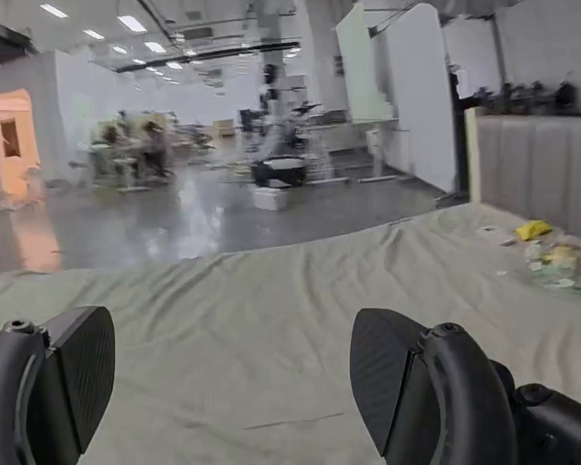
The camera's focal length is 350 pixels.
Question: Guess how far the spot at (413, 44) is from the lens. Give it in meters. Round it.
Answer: 2.94 m, roughly.

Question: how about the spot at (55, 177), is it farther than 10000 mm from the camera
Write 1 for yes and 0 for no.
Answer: 0

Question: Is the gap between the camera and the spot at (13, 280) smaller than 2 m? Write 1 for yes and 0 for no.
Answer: 1

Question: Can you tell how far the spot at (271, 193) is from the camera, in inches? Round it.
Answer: Estimated at 134 in.

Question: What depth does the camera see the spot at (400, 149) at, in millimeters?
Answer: 4034 mm, roughly.

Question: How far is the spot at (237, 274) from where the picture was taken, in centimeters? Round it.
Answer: Around 106 cm.

